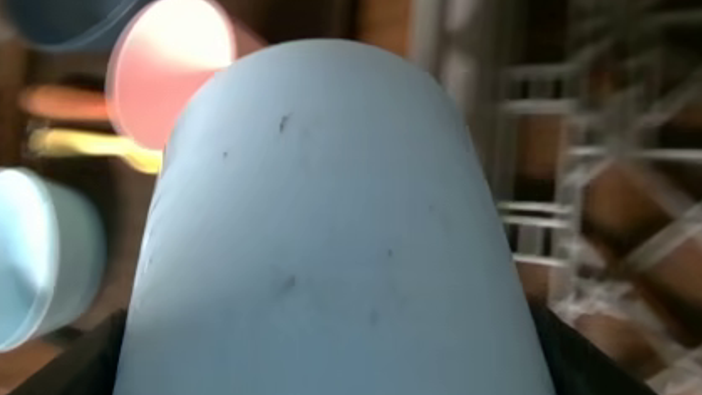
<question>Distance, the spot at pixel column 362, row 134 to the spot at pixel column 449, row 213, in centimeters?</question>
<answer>1.9 centimeters</answer>
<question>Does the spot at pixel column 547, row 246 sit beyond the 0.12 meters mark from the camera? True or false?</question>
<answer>true</answer>
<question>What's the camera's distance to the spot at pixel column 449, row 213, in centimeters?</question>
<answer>8.9 centimeters</answer>
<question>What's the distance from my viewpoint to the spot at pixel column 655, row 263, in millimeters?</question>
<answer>223 millimeters</answer>
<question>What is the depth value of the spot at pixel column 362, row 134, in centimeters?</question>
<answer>9.0 centimeters</answer>
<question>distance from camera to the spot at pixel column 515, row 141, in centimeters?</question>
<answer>25.0 centimeters</answer>
